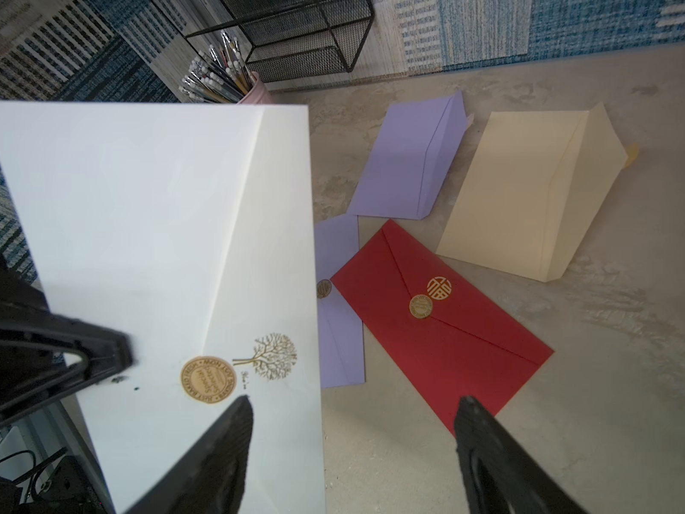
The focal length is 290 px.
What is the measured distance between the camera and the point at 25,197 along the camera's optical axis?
12.1 centimetres

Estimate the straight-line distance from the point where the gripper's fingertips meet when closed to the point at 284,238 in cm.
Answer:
7.6

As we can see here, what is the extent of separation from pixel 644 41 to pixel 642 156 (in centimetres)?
20.4

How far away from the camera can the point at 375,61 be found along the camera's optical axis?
0.562 m

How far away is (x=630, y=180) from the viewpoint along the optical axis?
282mm

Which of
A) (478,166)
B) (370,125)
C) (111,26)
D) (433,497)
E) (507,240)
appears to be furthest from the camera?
(111,26)

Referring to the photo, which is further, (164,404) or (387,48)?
(387,48)

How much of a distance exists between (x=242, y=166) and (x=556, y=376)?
281 millimetres

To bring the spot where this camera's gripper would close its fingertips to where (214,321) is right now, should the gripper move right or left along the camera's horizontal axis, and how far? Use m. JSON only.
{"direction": "left", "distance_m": 0.066}

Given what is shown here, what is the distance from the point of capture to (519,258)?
0.294m

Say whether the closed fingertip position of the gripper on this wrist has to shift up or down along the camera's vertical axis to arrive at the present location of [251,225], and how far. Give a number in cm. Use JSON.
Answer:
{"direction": "up", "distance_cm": 6.3}

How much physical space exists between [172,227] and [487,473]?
0.142m

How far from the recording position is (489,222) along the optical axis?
12.82 inches

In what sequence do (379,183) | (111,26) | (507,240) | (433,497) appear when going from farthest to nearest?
(111,26) → (379,183) → (507,240) → (433,497)

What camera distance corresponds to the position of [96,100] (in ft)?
1.820

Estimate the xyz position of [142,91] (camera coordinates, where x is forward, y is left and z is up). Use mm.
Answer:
(607, 408, 316)

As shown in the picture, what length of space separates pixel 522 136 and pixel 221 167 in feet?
1.262

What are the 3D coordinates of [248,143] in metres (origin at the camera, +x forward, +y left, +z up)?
(0.123, 0.039, 0.044)

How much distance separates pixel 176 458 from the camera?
0.162 m

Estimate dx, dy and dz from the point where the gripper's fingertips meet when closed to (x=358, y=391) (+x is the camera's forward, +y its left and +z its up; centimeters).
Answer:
(20.6, -1.2, -8.1)

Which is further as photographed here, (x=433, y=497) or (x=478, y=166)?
(x=478, y=166)

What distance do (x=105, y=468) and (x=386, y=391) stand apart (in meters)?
0.215

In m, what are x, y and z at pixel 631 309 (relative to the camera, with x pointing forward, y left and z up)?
(0.235, -0.246, -0.041)

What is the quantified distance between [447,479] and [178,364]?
22.6 centimetres

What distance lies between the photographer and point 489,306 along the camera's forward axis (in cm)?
28.3

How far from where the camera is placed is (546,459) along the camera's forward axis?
21.6cm

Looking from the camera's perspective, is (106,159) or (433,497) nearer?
(106,159)
